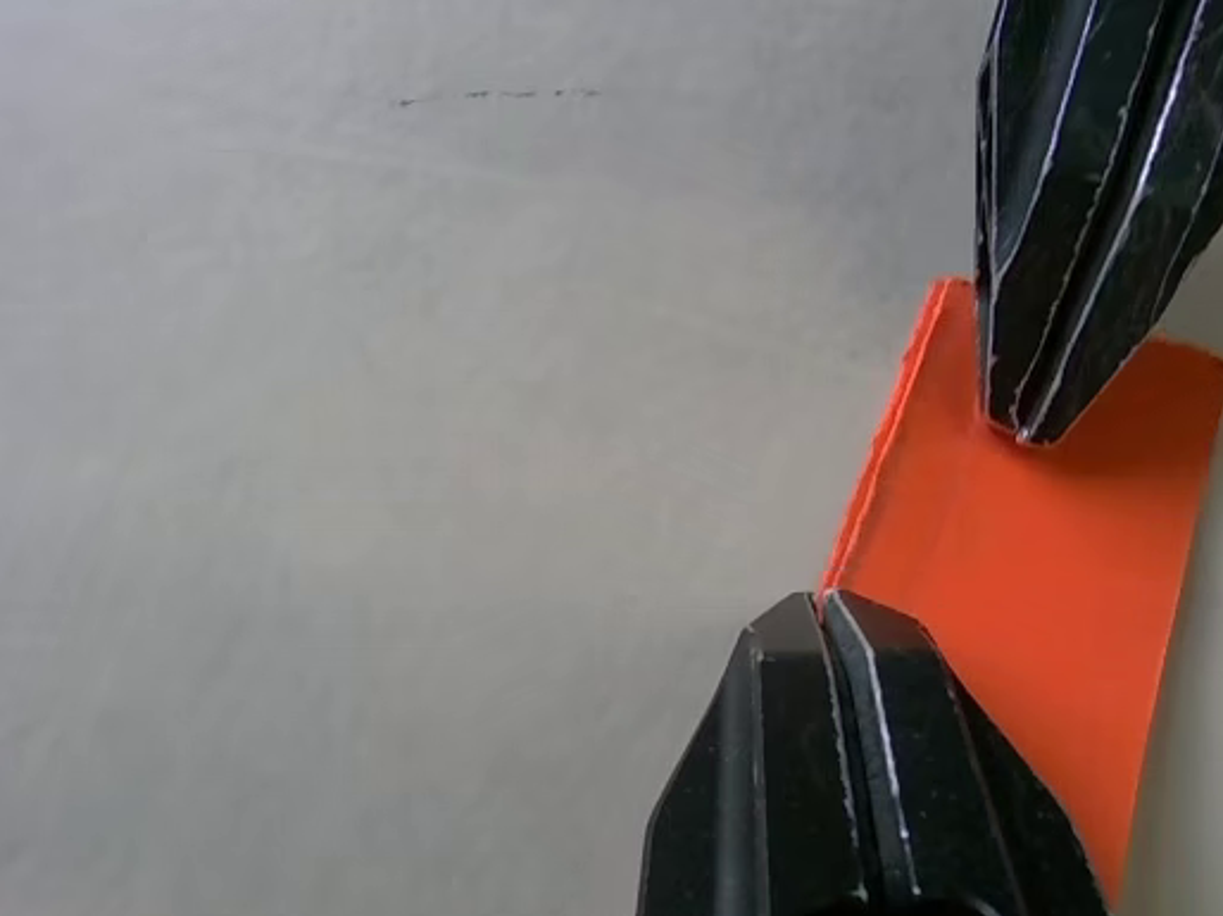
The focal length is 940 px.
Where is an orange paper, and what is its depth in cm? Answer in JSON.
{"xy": [1036, 557], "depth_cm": 10.8}
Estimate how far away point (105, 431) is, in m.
0.113
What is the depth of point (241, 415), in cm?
11.5
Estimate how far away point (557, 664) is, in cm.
10.0
